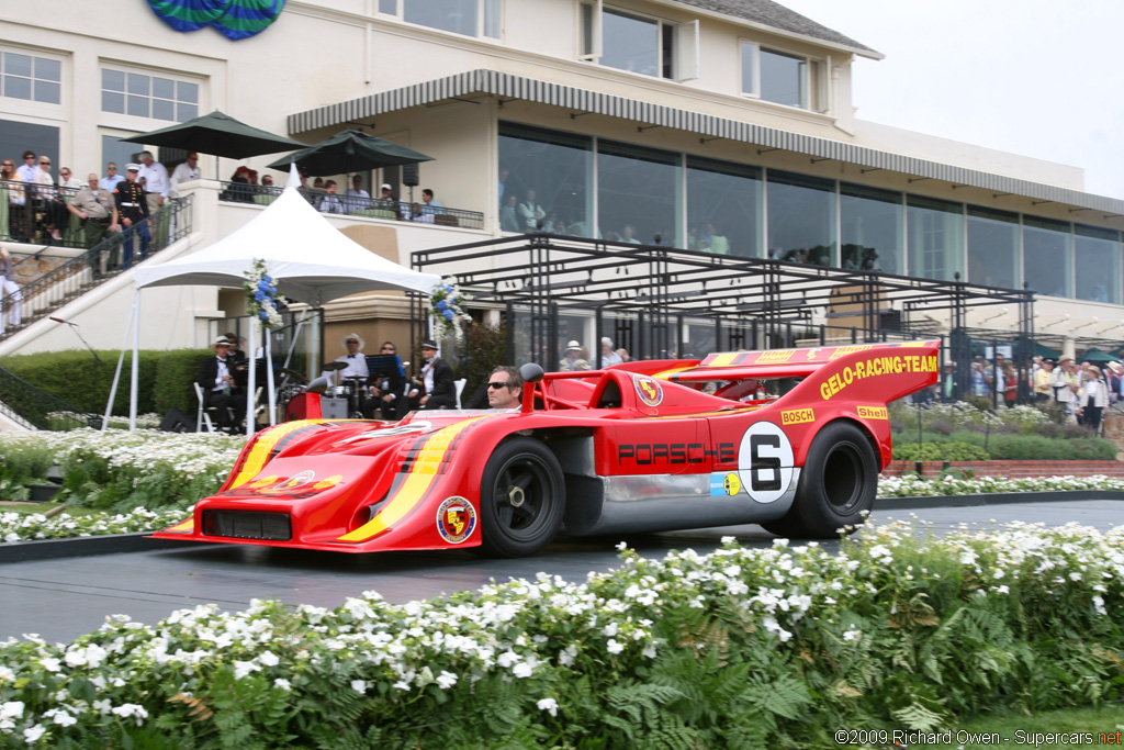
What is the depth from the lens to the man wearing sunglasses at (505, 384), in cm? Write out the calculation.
Edges: (505, 365), (505, 408)
Physical span across the line of sight ≈ 30.2 cm
Apparent span = 408 - 365 = 43 px
Focal length ≈ 1200 px
Distance from the camera = focal length × physical span / apparent span = 1200 × 30.2 / 43 = 842.8 cm
